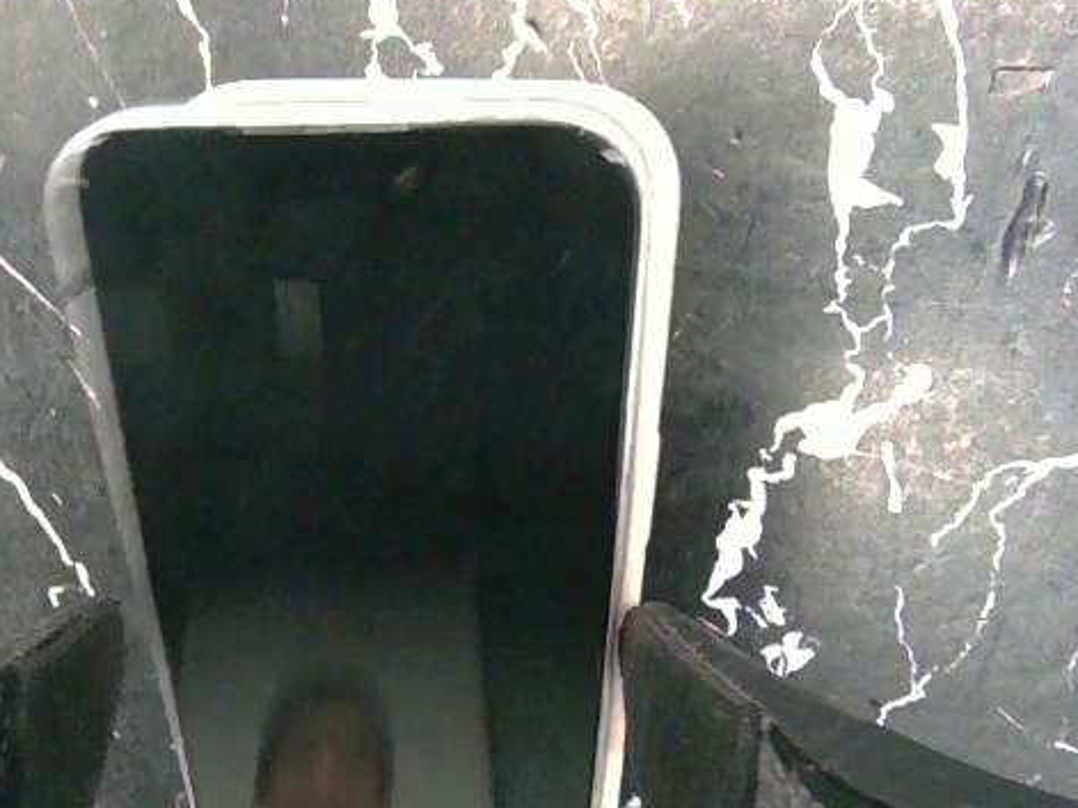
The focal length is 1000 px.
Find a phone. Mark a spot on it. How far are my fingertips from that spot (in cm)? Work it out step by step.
Where the fingertips would meet: at (367, 624), depth ≈ 14.9 cm
Phone: at (367, 257), depth ≈ 13.6 cm
Ahead = object depth − fingertip depth = 13.6 − 14.9 = -1.3 cm
Right of the fingertips ≈ 0.1 cm
Down from the fingertips ≈ -5.2 cm
Distance = √(ahead² + right² + down²) = √((-1.3)² + 0.1² + (-5.2)²) = 5.4 cm
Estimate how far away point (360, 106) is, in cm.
13.7
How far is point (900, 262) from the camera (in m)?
0.14
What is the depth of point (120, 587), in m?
0.19
